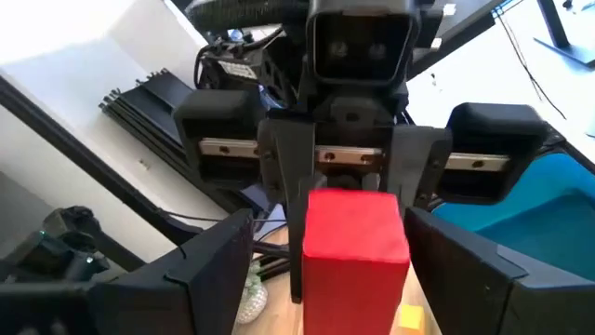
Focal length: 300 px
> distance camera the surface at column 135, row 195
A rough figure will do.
65 centimetres.
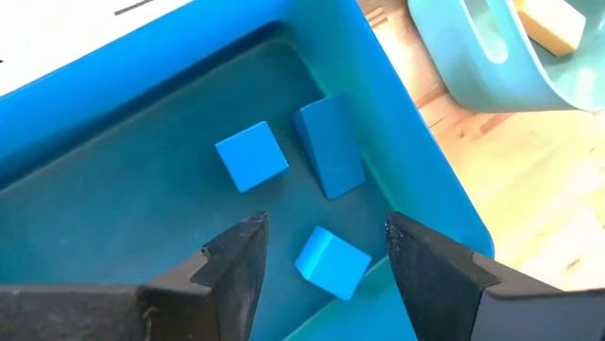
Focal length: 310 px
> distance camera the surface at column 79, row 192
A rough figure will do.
17 centimetres.
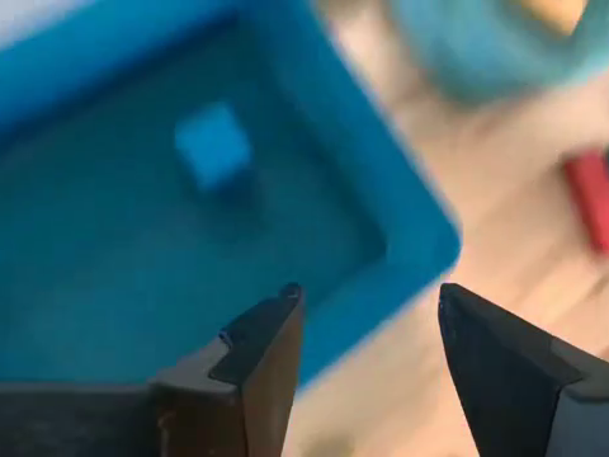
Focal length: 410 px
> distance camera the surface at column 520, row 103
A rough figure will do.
28 centimetres.
